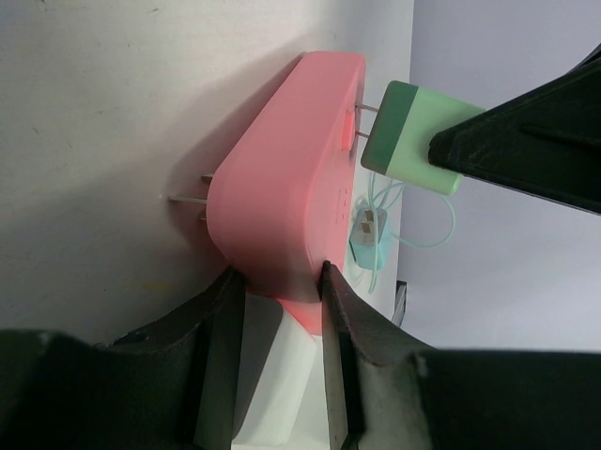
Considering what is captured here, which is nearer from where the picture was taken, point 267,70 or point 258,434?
point 258,434

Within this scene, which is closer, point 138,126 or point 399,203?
point 138,126

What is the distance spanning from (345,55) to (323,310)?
12.5 centimetres

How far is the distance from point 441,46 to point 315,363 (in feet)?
1.483

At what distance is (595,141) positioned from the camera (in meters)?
0.142

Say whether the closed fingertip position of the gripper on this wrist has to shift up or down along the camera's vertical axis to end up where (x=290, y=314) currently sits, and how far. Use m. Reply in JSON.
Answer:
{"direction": "down", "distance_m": 0.019}

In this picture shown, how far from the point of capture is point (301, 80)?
157 millimetres

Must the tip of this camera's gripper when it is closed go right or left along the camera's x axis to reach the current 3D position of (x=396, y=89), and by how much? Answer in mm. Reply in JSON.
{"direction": "right", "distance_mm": 51}

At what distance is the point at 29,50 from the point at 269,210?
67 millimetres

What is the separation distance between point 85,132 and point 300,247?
65mm

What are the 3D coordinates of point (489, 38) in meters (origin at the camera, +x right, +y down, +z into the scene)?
(0.247, -0.245, 0.472)

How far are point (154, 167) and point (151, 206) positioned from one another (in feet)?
0.040

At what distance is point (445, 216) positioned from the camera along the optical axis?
612 mm

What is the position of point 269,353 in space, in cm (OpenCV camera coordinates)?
(-1.1, 4.8, 13.8)

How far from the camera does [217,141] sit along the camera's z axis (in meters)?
0.139

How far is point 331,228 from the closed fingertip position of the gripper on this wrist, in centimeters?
2.7

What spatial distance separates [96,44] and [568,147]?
0.170 metres

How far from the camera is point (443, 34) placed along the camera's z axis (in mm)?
491

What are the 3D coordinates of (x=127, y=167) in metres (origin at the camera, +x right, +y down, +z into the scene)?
(-0.049, -0.017, 0.105)

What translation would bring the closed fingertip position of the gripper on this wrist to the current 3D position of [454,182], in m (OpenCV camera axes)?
(0.077, -0.038, 0.017)

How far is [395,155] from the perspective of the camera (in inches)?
6.71

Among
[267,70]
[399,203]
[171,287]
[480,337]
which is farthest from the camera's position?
[480,337]

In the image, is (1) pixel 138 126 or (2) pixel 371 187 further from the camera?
(2) pixel 371 187

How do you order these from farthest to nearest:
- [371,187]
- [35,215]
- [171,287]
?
[371,187]
[171,287]
[35,215]

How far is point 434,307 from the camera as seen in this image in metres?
0.710

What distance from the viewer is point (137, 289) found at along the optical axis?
115mm

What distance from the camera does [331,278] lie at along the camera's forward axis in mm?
121
